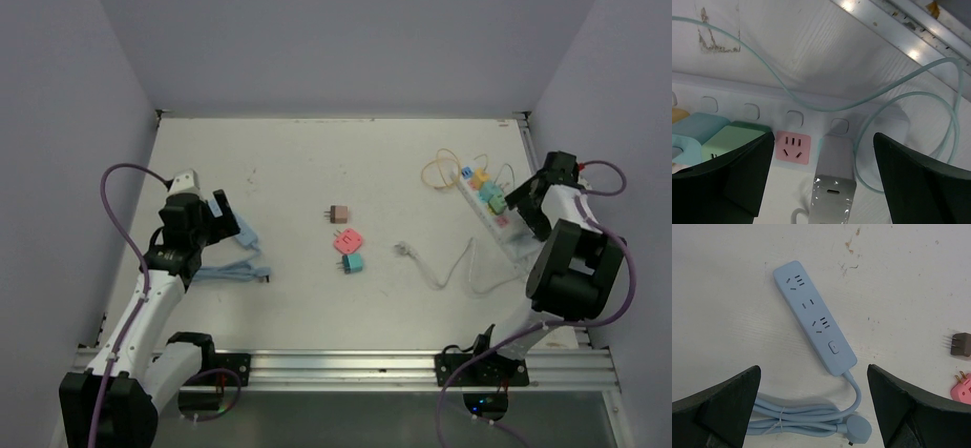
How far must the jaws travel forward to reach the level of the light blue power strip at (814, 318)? Roughly 109 mm ahead of the tips.
